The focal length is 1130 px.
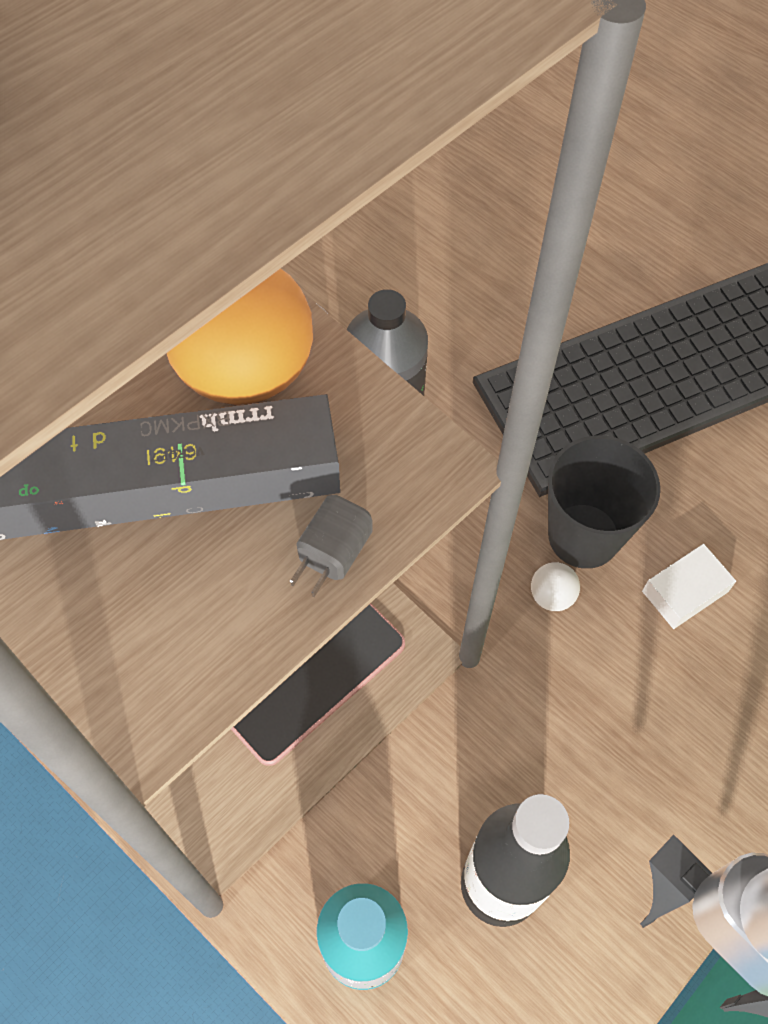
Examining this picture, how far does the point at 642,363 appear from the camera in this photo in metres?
1.028

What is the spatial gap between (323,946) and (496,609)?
1.043 feet

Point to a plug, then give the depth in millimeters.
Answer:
[333, 539], 587 millimeters

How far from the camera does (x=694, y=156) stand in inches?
45.82

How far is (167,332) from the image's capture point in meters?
0.301

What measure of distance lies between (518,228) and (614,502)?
1.063ft

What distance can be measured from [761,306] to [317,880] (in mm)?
654

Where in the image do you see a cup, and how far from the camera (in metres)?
(598, 499), 0.967 metres

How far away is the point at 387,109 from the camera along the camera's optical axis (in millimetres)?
338

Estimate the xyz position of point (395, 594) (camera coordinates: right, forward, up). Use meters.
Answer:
(0.010, 0.937, -0.068)

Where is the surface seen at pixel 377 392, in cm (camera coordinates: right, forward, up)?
(-0.4, 65.9, 7.0)

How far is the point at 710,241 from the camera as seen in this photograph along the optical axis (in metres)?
1.114

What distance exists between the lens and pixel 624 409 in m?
1.006

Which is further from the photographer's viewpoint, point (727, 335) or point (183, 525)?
point (727, 335)

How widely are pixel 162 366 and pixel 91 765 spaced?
289mm

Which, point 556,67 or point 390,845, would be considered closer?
point 390,845

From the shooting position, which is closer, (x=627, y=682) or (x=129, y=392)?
(x=129, y=392)

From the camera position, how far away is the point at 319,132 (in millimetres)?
333

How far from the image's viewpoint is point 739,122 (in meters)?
1.186
